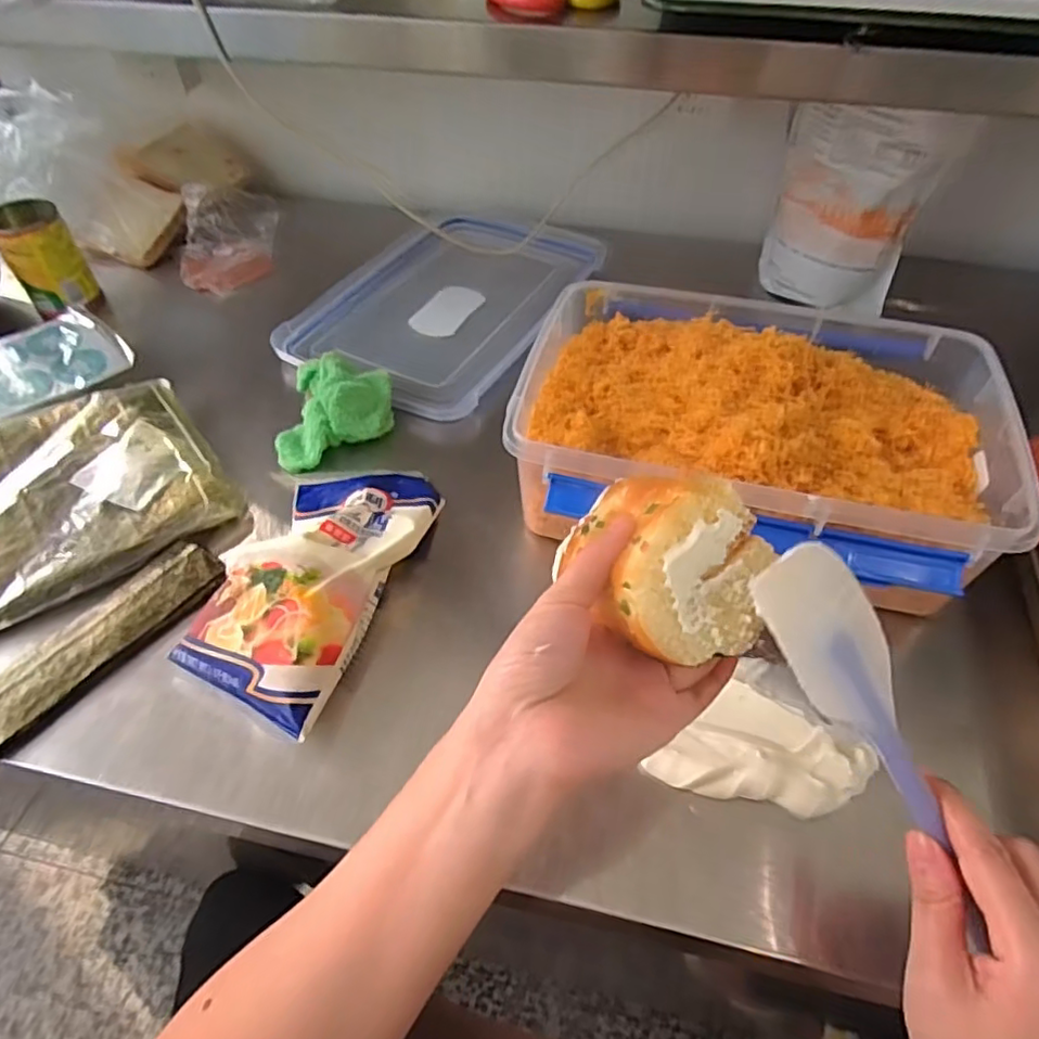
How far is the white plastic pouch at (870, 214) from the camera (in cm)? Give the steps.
Opposite edges: (888, 108), (841, 309)
Physical size ≈ 21.8 cm
Size in the image = √((888 − 841)² + (309 − 108)²) = 206 px
Focal length ≈ 660 px
Depth = focal length × physical size ÷ size in the image = 660 × 21.8 ÷ 206 = 69.8 cm
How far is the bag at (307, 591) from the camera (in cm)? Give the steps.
Opposite edges: (418, 474), (269, 723)
Physical size ≈ 22.0 cm
Size in the image = √((418 − 269)² + (723 − 474)²) = 290 px
Depth = focal length × physical size ÷ size in the image = 660 × 22.0 ÷ 290 = 50.1 cm
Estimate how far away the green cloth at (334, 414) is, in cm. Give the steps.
Opposite edges: (313, 359), (313, 471)
Physical size ≈ 10.5 cm
Size in the image = 471 − 359 = 112 px
Depth = focal length × physical size ÷ size in the image = 660 × 10.5 ÷ 112 = 61.9 cm
